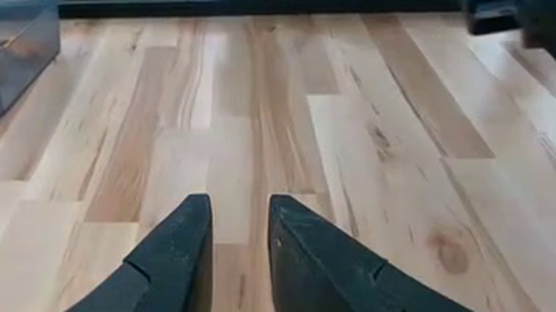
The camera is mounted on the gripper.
* **viewer distance to the spot at (183,54):** 56.2 cm
* **farther from viewpoint the spot at (267,281) vs the spot at (285,219):** the spot at (267,281)
* **d(the spot at (267,281), the spot at (180,178)):** 11.4 cm
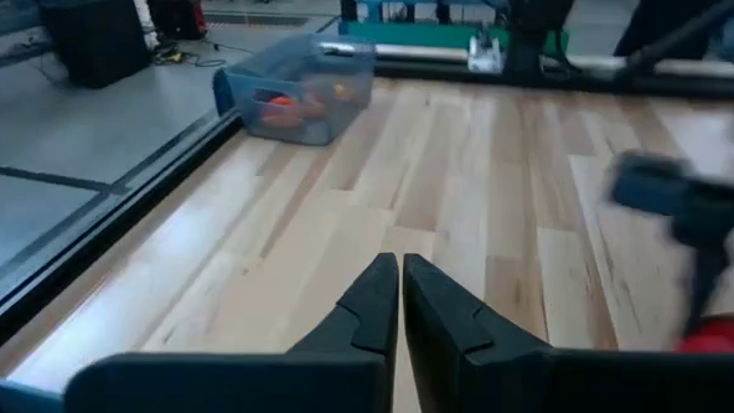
* **viewer distance to the spot at (262,130):** 50.4 cm
* **farther from viewpoint the spot at (57,94) vs the spot at (542,199):** the spot at (57,94)
* **d(the spot at (262,130), the spot at (355,267)):** 25.8 cm
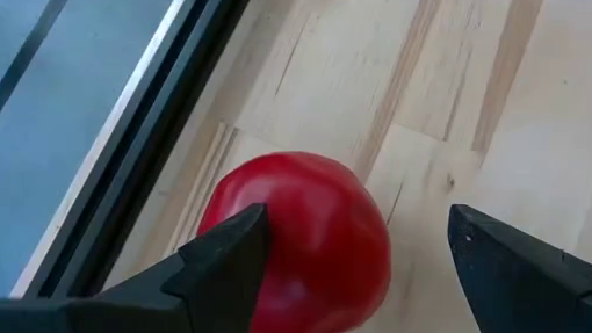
* **viewer distance to the spot at (476,100):** 15.3 cm
* **d(the spot at (310,15), the spot at (476,100)):** 8.7 cm
